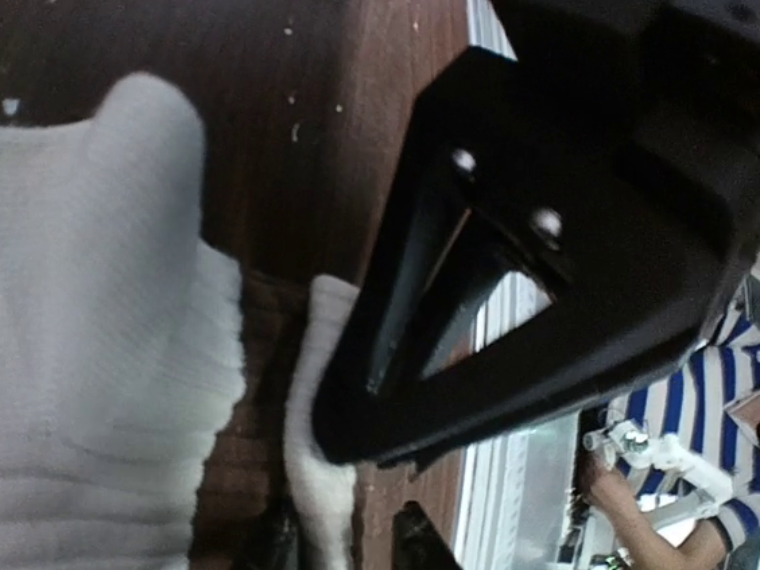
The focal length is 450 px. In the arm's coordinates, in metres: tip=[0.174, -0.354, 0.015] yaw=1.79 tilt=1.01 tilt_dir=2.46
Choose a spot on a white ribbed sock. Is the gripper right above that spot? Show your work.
White ribbed sock: at (69, 321)
Where the gripper would land: (300, 508)
Gap right in the image: about -0.057 m
Gap up in the image: about 0.042 m
Image right, in the arm's axes = (cos(yaw), sin(yaw)) = (cos(1.79), sin(1.79)) = (-0.217, 0.976)
Image up, in the arm's axes = (-sin(yaw), cos(yaw)) = (-0.976, -0.217)
Move = gap right * image right + gap up * image up = -0.057 * (-0.217, 0.976) + 0.042 * (-0.976, -0.217) = (-0.029, -0.065) m
Goal = tip + move = (0.174, -0.354) + (-0.029, -0.065) = (0.145, -0.419) m
Length of the move = sqrt((-0.029)^2 + (-0.065)^2) = 0.071 m
Lined up (within 0.02 m)? 0.071 >= 0.02, so no
